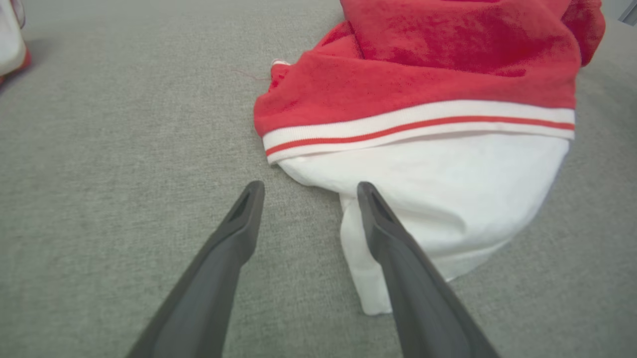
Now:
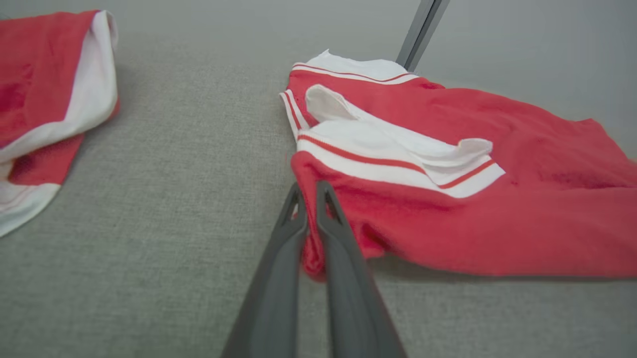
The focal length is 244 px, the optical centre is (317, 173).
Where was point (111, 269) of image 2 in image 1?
out of view
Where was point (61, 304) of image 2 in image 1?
out of view
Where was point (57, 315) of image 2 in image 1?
out of view
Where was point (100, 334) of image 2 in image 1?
out of view
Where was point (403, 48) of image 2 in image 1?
out of view
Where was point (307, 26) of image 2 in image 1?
out of view
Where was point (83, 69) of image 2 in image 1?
out of view
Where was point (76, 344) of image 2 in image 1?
out of view
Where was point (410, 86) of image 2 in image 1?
out of view
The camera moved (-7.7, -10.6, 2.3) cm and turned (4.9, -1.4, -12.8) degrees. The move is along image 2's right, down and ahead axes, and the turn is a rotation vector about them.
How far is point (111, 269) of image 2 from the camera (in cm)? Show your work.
Same point in image 1: out of view, so can't triangulate
Depth by eye ≈ 11.4 cm
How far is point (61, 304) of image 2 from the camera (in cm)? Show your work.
Same point in image 1: out of view, so can't triangulate
Depth by eye ≈ 10.2 cm
